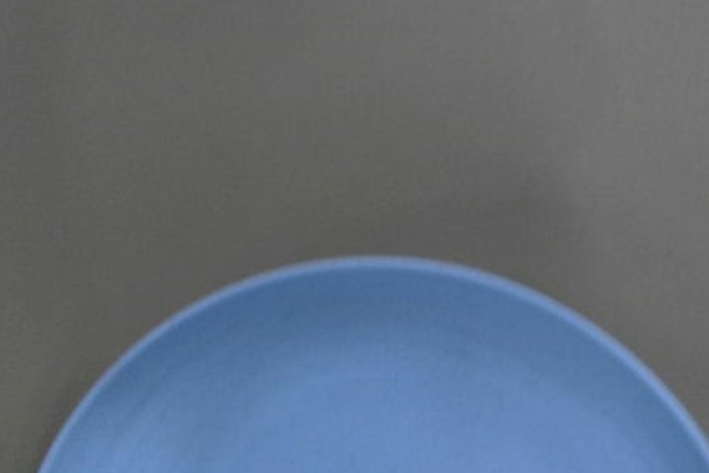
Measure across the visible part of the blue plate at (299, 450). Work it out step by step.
True size ≈ 21.0 cm
Edge pixels: (57, 440), (704, 440)
Apparent size = 704 − 57 = 647 px
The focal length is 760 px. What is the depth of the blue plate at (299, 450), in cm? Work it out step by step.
Distance = focal length × true size ÷ apparent size = 760 × 21.0 ÷ 647 = 24.7 cm
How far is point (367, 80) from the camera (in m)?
0.268
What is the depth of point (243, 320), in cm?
25.6
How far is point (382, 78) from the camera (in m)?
0.267
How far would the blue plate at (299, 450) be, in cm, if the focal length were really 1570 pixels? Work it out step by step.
Distance = focal length × true size ÷ apparent size = 1570 × 21.0 ÷ 647 = 51.0 cm
